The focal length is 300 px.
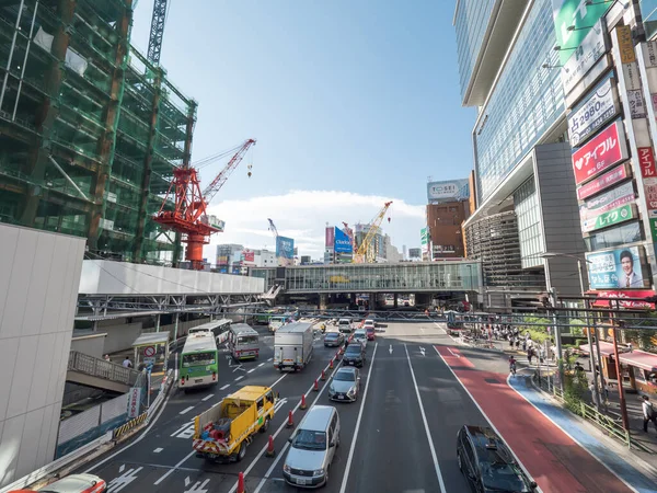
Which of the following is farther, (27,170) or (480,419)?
(27,170)

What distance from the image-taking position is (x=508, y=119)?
57219 mm

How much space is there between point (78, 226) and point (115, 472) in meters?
36.7

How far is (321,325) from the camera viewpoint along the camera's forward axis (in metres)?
52.7

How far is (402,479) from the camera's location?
11055 mm

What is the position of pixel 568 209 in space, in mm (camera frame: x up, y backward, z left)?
(5321, -43688, -34865)

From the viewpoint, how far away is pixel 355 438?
14.2 meters

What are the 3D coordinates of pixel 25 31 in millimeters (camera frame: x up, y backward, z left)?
(22114, -30953, 31117)

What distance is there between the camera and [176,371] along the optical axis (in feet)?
77.9

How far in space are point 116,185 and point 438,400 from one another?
49.7m

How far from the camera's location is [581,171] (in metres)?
27.2

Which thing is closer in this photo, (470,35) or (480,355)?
(480,355)

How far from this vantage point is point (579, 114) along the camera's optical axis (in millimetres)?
27469

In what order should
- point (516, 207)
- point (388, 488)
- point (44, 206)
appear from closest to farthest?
point (388, 488), point (44, 206), point (516, 207)

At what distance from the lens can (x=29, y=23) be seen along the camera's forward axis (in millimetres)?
31062

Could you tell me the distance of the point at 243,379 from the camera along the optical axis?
23438mm

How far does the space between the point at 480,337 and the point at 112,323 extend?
44.7m

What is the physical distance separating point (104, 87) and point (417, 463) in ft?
174

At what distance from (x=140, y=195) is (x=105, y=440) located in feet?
145

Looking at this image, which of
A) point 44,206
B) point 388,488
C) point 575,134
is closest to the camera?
point 388,488

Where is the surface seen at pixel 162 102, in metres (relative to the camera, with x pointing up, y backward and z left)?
(25.82, -54.00, 29.74)

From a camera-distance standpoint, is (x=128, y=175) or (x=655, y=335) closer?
(x=655, y=335)

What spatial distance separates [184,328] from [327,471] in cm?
3776
